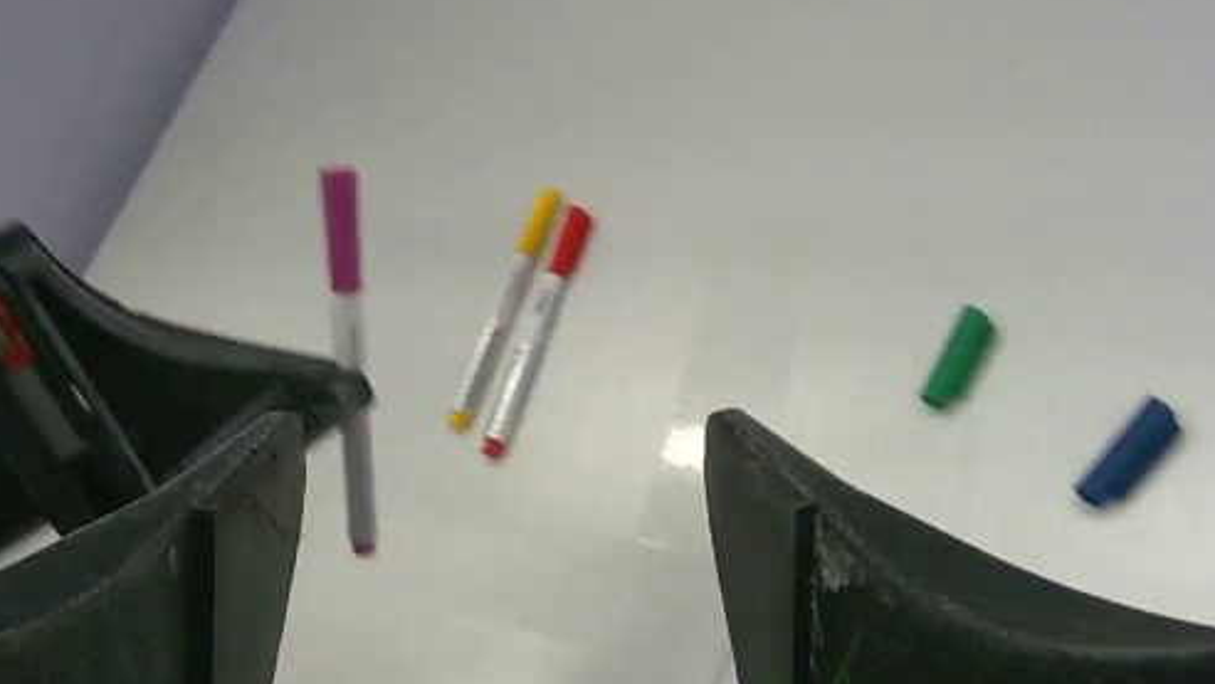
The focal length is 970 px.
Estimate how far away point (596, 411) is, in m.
0.454
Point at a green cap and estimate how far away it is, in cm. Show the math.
Pixel: (974, 334)
Endpoints: (937, 406), (983, 315)
Span in the image = √((983 - 937)² + (406 - 315)²) = 102 px
Actual span ≈ 4.0 cm
Distance = focal length · actual span / span in the image = 970 · 4.0 / 102 = 38.0 cm
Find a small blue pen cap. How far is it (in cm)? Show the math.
Pixel: (1149, 433)
Endpoints: (1089, 505), (1170, 409)
Span in the image = √((1170 - 1089)² + (505 - 409)²) = 126 px
Actual span ≈ 4.2 cm
Distance = focal length · actual span / span in the image = 970 · 4.2 / 126 = 32.3 cm
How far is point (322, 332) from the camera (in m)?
0.583
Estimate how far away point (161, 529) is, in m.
0.097
